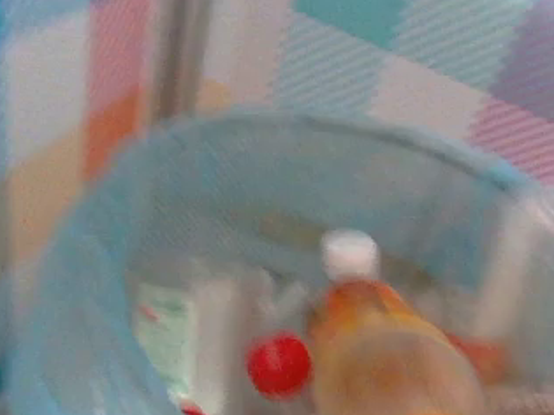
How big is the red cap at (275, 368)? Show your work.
Physical size ≈ 2.9 cm
Opposite edges: (251, 381), (308, 352)
Size in pixels = √((308 − 251)² + (381 − 352)²) = 64 px
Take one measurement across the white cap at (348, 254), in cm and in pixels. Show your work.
Physical size ≈ 3.4 cm
Opposite edges: (323, 255), (379, 253)
Size in pixels = √((379 − 323)² + (255 − 253)²) = 56 px
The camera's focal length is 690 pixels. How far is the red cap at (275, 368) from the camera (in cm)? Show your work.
Distance = focal length × physical size ÷ size in pixels = 690 × 2.9 ÷ 64 = 31.3 cm
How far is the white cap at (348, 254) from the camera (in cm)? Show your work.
Distance = focal length × physical size ÷ size in pixels = 690 × 3.4 ÷ 56 = 41.9 cm
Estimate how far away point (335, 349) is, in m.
0.287
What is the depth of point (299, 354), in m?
0.328
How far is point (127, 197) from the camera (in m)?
0.278
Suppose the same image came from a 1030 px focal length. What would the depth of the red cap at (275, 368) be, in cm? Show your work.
Distance = focal length × physical size ÷ size in pixels = 1030 × 2.9 ÷ 64 = 46.7 cm
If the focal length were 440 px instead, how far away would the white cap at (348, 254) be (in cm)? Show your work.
Distance = focal length × physical size ÷ size in pixels = 440 × 3.4 ÷ 56 = 26.7 cm
